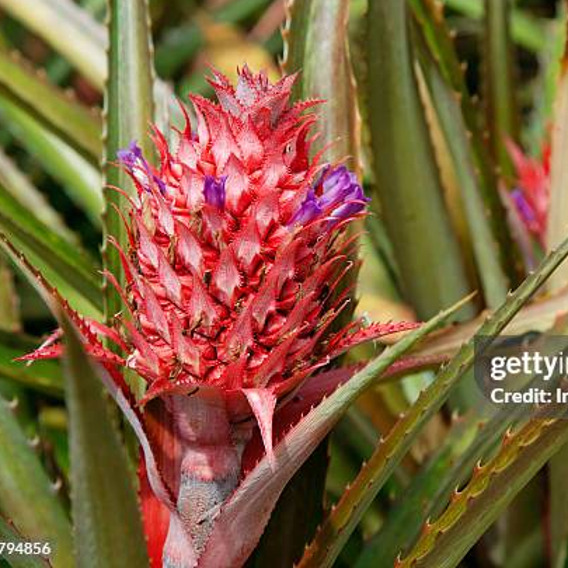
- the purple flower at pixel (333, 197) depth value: 0.478 m.
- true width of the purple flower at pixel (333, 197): 0.016 m.
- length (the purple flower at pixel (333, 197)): 0.024 m.
